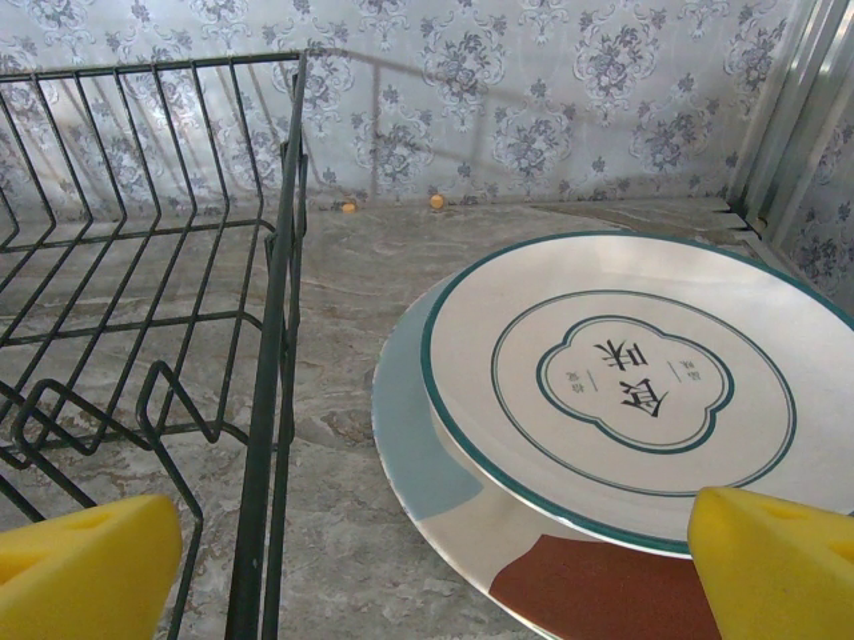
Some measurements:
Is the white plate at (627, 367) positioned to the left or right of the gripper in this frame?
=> right
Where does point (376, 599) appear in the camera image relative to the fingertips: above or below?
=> below
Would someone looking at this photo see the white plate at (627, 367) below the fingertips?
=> no
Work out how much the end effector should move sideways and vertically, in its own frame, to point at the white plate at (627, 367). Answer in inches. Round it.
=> 4 inches to the right, 2 inches down
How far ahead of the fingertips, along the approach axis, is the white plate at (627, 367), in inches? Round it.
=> roughly 6 inches
